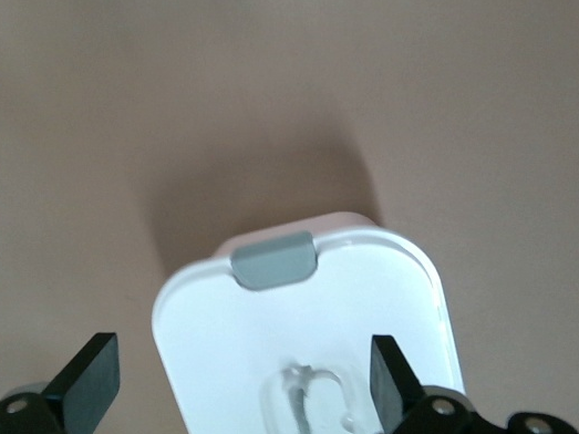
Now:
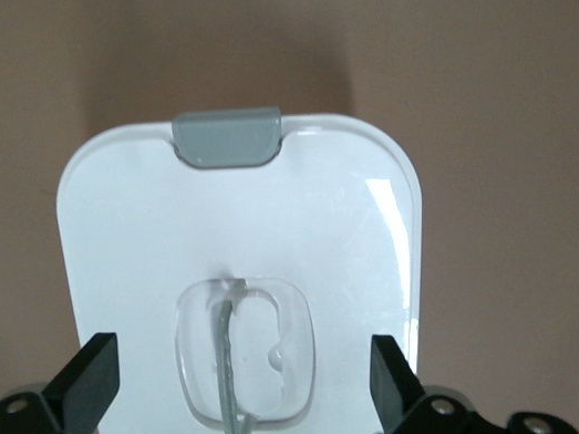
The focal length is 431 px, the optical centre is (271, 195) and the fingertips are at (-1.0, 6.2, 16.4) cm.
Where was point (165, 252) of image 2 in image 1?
[243, 356]
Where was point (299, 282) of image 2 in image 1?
[354, 360]
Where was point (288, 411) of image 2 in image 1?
out of view
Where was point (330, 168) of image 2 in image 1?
[360, 272]
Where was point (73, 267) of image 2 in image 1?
[175, 379]
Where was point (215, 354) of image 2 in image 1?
[297, 427]
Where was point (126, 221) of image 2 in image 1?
[209, 338]
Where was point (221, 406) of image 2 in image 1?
out of view
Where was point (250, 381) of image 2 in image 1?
out of view
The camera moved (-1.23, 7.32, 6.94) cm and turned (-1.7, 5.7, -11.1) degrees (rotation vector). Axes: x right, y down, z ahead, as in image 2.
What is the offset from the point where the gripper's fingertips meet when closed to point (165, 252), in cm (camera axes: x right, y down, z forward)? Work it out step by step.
Same point in image 1: (243, 356)
Lens distortion: small
Without the rotation = (243, 356) rotated by (1.7, -5.7, 11.1) degrees = (171, 331)
Disparity in y = 331 − 252 = 79 px
Pixels from centre = 331 − 195 = 136 px
Depth = (focal length × move down − pixels from centre × move ahead) ÷ disparity = (431 × 7.32 − 136 × 6.94) ÷ 79 = (3154.92 − 943.84) ÷ 79 = 2211.08 ÷ 79 = 28.0 cm
Right of the camera = (x − centre x) × depth ÷ focal length = (165 − 271) × 28.0 ÷ 431 = -6.9 cm
Down from the camera = (y − centre y) × depth ÷ focal length = (252 − 195) × 28.0 ÷ 431 = 3.7 cm
From the fingertips = (right, down, depth) − fingertips = (-6.9, 3.7, 28.0) − (-1.0, 6.2, 16.4) = (-5.9, -2.5, 11.6) cm
If I closed now, would that point be between the fingertips? no
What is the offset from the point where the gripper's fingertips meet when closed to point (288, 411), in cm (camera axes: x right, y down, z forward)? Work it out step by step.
Same point in image 1: out of view, so can't triangulate
Depth by eye ≈ 31.6 cm
Right of the camera ≈ 1.3 cm
Down from the camera ≈ 16.0 cm
From the fingertips = (right, down, depth) − fingertips = (1.3, 16.0, 31.6) − (-1.0, 6.2, 16.4) = (2.3, 9.8, 15.2) cm
If I closed now, would that point be between the fingertips? no
